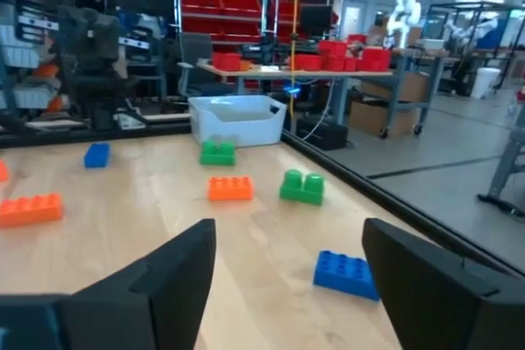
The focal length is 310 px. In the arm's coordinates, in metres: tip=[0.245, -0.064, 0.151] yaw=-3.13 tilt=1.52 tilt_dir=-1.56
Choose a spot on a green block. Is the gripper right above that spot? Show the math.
Green block: at (301, 191)
Going straight down, the gripper lands: below the image
Error right in the image ≈ 0.058 m
Error up in the image ≈ 0.316 m
Image right, in the arm's axes = (cos(yaw), sin(yaw)) = (cos(-3.13), sin(-3.13)) = (-1.000, -0.012)
Image up, in the arm's axes = (-sin(yaw), cos(yaw)) = (0.012, -1.000)
Move = error right * image right + error up * image up = 0.058 * (-1.000, -0.012) + 0.316 * (0.012, -1.000) = (-0.054, -0.317) m
Target = tip + move = (0.245, -0.064) + (-0.054, -0.317) = (0.191, -0.381) m
Length of the move = sqrt((-0.054)^2 + (-0.317)^2) = 0.322 m
Lined up (within 0.02 m)? 0.322 >= 0.02, so no
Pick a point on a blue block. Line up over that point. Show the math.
Blue block: at (342, 275)
Going straight down, the gripper lands: below the image
Error right in the image ≈ 0.075 m
Error up in the image ≈ 0.142 m
Image right, in the arm's axes = (cos(yaw), sin(yaw)) = (cos(-3.13), sin(-3.13)) = (-1.000, -0.012)
Image up, in the arm's axes = (-sin(yaw), cos(yaw)) = (0.012, -1.000)
Move = error right * image right + error up * image up = 0.075 * (-1.000, -0.012) + 0.142 * (0.012, -1.000) = (-0.073, -0.143) m
Target = tip + move = (0.245, -0.064) + (-0.073, -0.143) = (0.172, -0.207) m
Length of the move = sqrt((-0.073)^2 + (-0.143)^2) = 0.161 m
Lined up before the move (within 0.02 m)? 0.161 >= 0.02, so no
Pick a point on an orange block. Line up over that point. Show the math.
Orange block: at (25, 210)
Going straight down, the gripper lands: below the image
Error right in the image ≈ -0.283 m
Error up in the image ≈ 0.230 m
Image right, in the arm's axes = (cos(yaw), sin(yaw)) = (cos(-3.13), sin(-3.13)) = (-1.000, -0.012)
Image up, in the arm's axes = (-sin(yaw), cos(yaw)) = (0.012, -1.000)
Move = error right * image right + error up * image up = -0.283 * (-1.000, -0.012) + 0.230 * (0.012, -1.000) = (0.286, -0.227) m
Target = tip + move = (0.245, -0.064) + (0.286, -0.227) = (0.531, -0.291) m
Length of the move = sqrt(0.286^2 + (-0.227)^2) = 0.365 m
Lined up before the move (within 0.02 m)? 0.365 >= 0.02, so no
